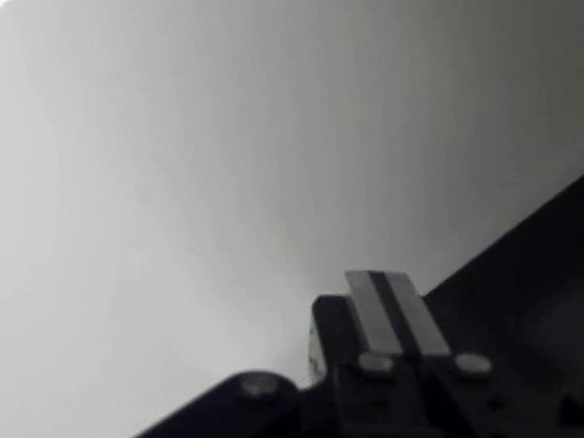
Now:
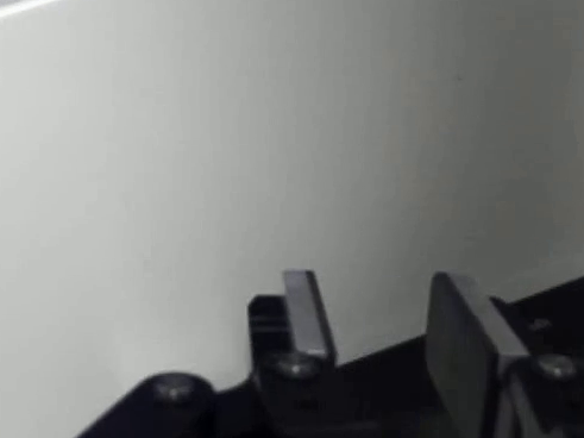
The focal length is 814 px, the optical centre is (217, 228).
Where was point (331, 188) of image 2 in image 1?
[358, 103]
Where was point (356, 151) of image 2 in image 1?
[370, 54]
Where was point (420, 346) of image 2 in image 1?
[522, 236]
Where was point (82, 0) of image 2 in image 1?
[14, 7]
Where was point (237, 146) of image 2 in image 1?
[238, 97]
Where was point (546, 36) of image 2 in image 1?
out of view
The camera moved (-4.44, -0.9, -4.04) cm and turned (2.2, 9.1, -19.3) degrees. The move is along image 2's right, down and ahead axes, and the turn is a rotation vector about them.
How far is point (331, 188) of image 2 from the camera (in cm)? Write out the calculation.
Same point in image 1: (358, 103)
Lens distortion: small
With the camera's turn undone = (358, 103) rotated by (-2.2, -9.1, 19.3) degrees = (257, 167)
Disparity in x = 257 - 331 = -74 px
Pixels from centre = 257 - 217 = 40 px
Depth = (focal length * move right - pixels from centre * move ahead) / disparity = (814 * (-4.44) - 40 * (-4.04)) / (-74) = (-3614.16 - (-161.6)) / (-74) = -3452.56 / (-74) = 46.7 cm
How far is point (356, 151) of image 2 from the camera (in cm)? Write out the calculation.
Same point in image 1: (370, 54)
Lens distortion: small
With the camera's turn undone = (370, 54) rotated by (-2.2, -9.1, 19.3) degrees = (283, 127)
Disparity in x = 283 - 356 = -73 px
Pixels from centre = 283 - 217 = 66 px
Depth = (focal length * move right - pixels from centre * move ahead) / disparity = (814 * (-4.44) - 66 * (-4.04)) / (-73) = (-3614.16 - (-266.64)) / (-73) = -3347.52 / (-73) = 45.9 cm
